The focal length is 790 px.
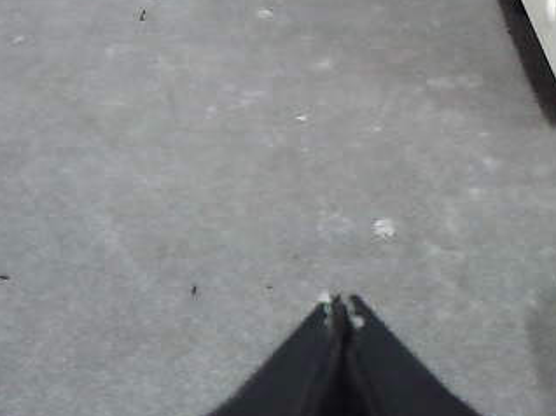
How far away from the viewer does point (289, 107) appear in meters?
0.418

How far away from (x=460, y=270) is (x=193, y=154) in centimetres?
14.2

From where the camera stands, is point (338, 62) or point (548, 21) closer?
point (548, 21)

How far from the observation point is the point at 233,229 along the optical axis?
0.338 metres

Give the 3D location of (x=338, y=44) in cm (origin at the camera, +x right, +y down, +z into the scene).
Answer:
(3.7, -10.0, 47.8)

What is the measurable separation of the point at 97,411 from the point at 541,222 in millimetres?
195

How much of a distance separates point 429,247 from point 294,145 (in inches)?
3.73

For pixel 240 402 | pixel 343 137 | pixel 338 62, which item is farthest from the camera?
pixel 338 62

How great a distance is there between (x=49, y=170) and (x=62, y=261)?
0.065m

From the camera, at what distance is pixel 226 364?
28.1 centimetres

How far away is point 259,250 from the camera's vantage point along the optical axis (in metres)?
0.328

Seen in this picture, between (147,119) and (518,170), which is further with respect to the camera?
(147,119)

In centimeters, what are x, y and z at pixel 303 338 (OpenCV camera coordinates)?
(0.4, 1.8, 11.3)

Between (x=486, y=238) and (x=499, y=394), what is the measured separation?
8.3 centimetres

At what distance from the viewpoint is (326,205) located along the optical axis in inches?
13.82

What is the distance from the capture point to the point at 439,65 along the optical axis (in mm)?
456

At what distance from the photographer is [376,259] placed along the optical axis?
32.2 centimetres

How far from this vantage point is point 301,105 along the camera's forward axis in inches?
16.53

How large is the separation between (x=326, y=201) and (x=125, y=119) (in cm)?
12.1

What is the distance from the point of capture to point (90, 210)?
35.1 centimetres

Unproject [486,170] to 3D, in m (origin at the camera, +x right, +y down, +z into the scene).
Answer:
(0.099, -0.018, 0.370)

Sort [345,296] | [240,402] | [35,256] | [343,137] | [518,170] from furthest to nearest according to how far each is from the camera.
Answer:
1. [343,137]
2. [518,170]
3. [35,256]
4. [345,296]
5. [240,402]

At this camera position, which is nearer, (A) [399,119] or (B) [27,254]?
(B) [27,254]
